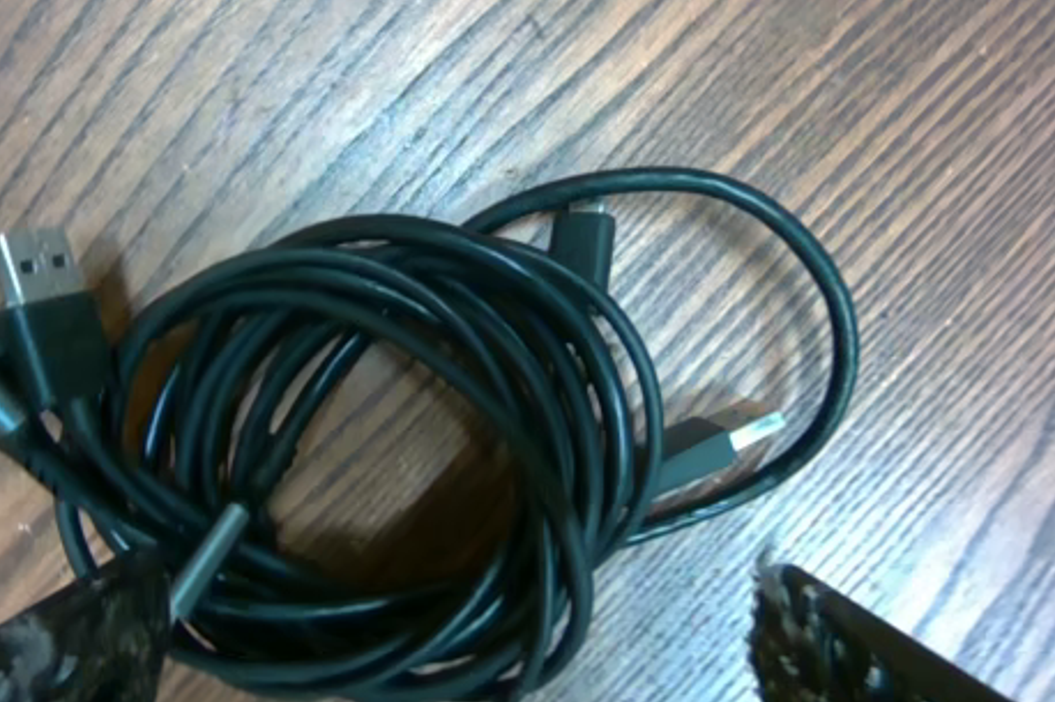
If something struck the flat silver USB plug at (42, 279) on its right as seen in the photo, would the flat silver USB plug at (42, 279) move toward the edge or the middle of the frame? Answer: The edge
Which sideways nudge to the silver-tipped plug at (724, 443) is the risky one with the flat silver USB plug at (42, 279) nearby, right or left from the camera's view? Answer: Left
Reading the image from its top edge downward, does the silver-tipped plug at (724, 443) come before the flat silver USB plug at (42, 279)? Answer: No
